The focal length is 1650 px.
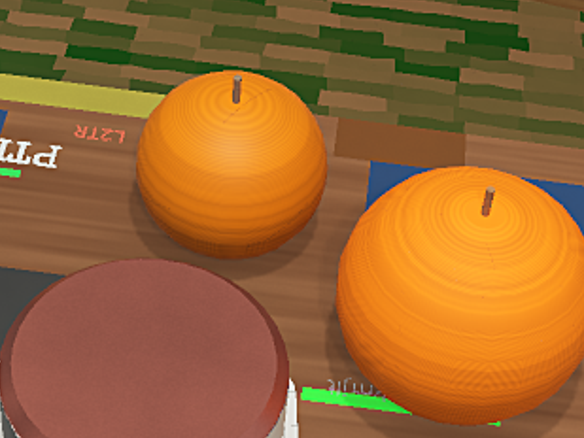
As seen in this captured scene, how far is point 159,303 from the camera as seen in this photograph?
1.623 feet

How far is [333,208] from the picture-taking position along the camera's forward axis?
57.4 centimetres

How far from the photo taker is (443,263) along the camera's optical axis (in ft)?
1.536

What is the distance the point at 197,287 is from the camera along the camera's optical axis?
500mm

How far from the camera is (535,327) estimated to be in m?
0.468

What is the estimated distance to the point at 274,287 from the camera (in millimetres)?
548

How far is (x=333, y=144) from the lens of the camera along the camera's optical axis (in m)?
0.596

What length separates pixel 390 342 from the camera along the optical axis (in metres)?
0.475

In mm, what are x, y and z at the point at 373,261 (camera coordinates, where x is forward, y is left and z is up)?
(479, -24, -12)

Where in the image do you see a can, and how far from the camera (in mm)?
[142, 399], 470 mm
